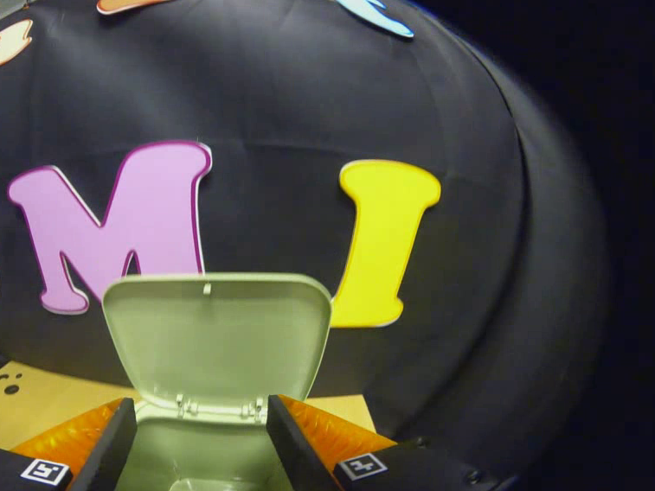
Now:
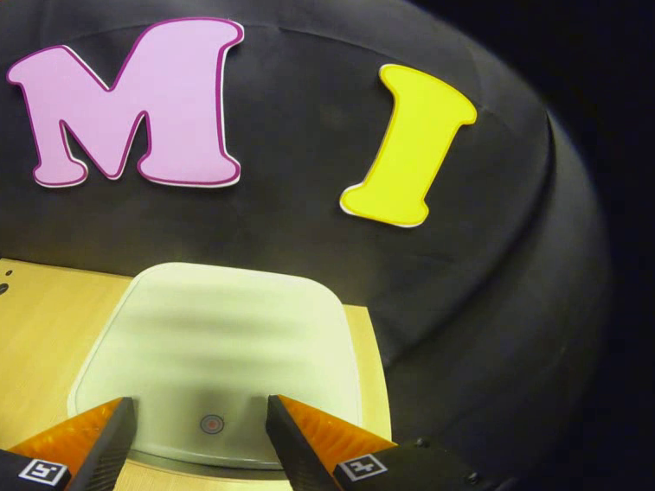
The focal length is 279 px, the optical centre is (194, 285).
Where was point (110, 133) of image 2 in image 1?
[105, 270]
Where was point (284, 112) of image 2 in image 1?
[255, 243]
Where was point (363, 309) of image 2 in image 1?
[359, 397]
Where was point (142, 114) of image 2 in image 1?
[131, 253]
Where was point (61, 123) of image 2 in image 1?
[61, 254]
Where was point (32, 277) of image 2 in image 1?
[42, 382]
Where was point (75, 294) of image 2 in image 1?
[84, 402]
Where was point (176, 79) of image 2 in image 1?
[157, 219]
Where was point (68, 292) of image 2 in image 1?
[77, 400]
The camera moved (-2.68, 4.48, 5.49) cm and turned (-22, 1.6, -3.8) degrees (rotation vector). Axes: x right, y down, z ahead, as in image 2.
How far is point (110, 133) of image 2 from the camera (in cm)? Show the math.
Match in image 1: (105, 270)
Lens distortion: too large to triangulate
Depth ≈ 31.8 cm
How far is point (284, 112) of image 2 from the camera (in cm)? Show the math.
Match in image 1: (255, 243)
Lens distortion: too large to triangulate
Depth ≈ 25.9 cm
